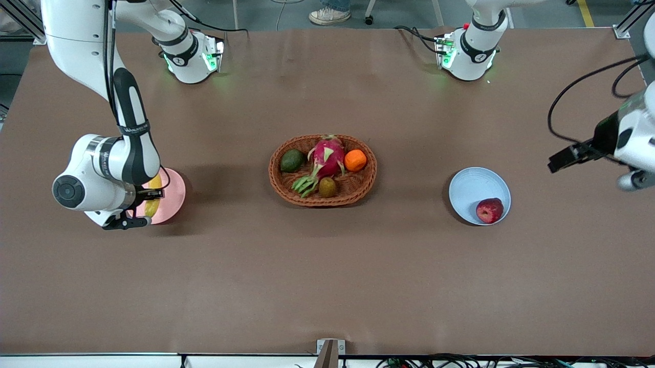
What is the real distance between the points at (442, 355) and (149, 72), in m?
1.415
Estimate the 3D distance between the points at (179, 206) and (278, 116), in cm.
46.1
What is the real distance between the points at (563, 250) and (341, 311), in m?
0.716
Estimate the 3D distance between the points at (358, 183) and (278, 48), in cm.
65.7
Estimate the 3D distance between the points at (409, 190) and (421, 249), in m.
0.195
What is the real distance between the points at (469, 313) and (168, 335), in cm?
88.2
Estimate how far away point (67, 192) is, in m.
0.696
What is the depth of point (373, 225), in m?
1.086
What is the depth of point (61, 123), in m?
1.240
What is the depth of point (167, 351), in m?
0.964
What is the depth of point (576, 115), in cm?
121.7
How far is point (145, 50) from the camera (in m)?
1.348
